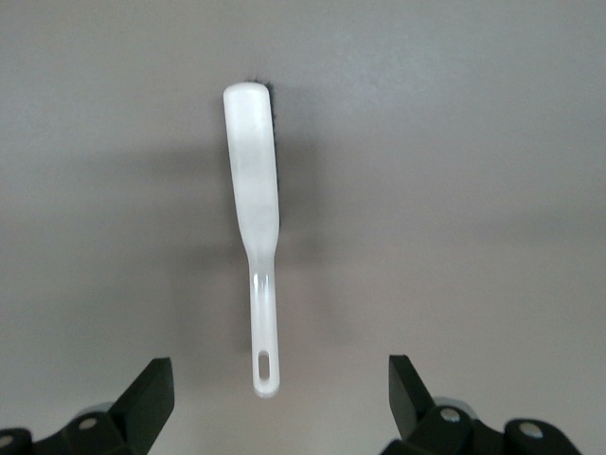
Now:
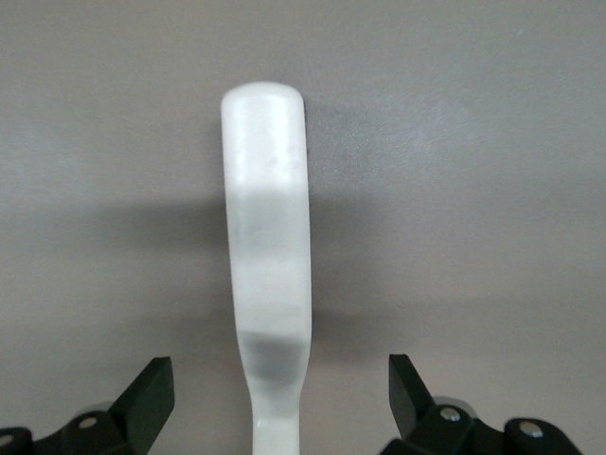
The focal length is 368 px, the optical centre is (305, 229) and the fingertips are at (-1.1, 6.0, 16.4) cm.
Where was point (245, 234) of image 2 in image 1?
[240, 167]
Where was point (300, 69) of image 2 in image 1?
[270, 63]
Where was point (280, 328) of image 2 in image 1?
[260, 218]
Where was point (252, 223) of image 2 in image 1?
[244, 161]
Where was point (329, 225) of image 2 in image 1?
[291, 161]
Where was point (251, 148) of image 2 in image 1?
[241, 120]
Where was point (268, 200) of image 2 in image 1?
[252, 148]
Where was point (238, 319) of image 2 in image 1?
[238, 214]
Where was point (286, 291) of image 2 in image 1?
[264, 197]
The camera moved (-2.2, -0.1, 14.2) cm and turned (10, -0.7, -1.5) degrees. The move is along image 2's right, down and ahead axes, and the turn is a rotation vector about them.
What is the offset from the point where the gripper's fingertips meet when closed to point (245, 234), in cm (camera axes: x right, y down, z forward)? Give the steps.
In image 1: (240, 167)
Lens distortion: small
With the camera's turn undone = (240, 167) rotated by (-10, 0.7, 1.5) degrees = (246, 230)
Parallax in y = 230 - 234 = -4 px, too small to triangulate
Depth ≈ 16.7 cm
Right of the camera = (x - centre x) · depth / focal length = (245 - 305) · 16.7 / 368 = -2.7 cm
Down from the camera = (y - centre y) · depth / focal length = (234 - 229) · 16.7 / 368 = 0.2 cm
Offset = (right, down, depth) - fingertips = (-2.7, 0.2, 16.7) - (-1.1, 6.0, 16.4) = (-1.6, -5.8, 0.3) cm
Would closing now pinch that exact spot? no
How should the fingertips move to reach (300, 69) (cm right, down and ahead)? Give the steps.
In image 1: (270, 63)
Lens distortion: small
With the camera's turn undone = (270, 63) rotated by (-10, 0.7, 1.5) degrees = (280, 135)
Parallax in y = 135 - 69 = 66 px
Pixels from centre = 135 - 229 = -94 px
Depth = (focal length · move down - pixels from centre · move ahead) / parallax = (368 · (-0.1) - (-94) · 14.2) / 66 = (-36.8 - (-1334.8)) / 66 = 1298 / 66 = 19.7 cm
Right of the camera = (x - centre x) · depth / focal length = (300 - 305) · 19.7 / 368 = -0.3 cm
Down from the camera = (y - centre y) · depth / focal length = (69 - 229) · 19.7 / 368 = -8.6 cm
Offset = (right, down, depth) - fingertips = (-0.3, -8.6, 19.7) - (-1.1, 6.0, 16.4) = (0.8, -14.6, 3.3) cm
Would closing now pinch that exact spot? no
